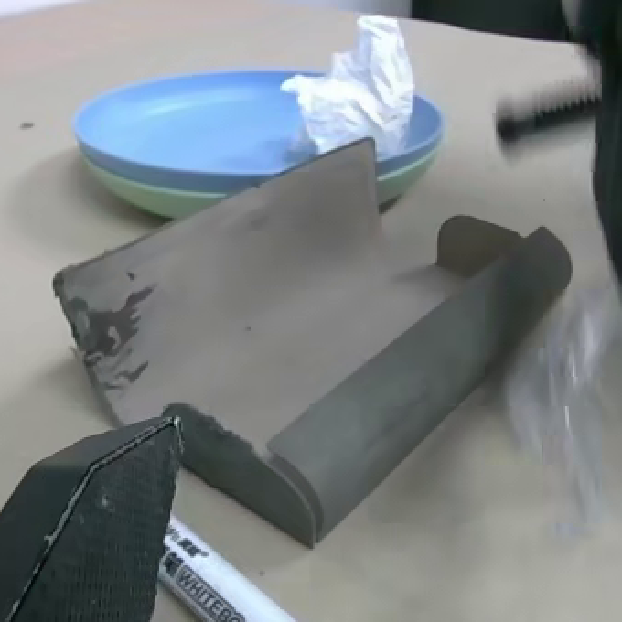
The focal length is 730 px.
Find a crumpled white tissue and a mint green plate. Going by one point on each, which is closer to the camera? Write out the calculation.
Crumpled white tissue: at (357, 88), depth ≈ 33.8 cm
Mint green plate: at (156, 191), depth ≈ 30.7 cm
Depths: 30.7 < 33.8
Answer: mint green plate
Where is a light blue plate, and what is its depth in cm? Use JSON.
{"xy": [202, 125], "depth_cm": 40.1}
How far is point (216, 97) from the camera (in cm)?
42.7
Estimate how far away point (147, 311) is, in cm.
21.0
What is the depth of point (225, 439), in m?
0.176
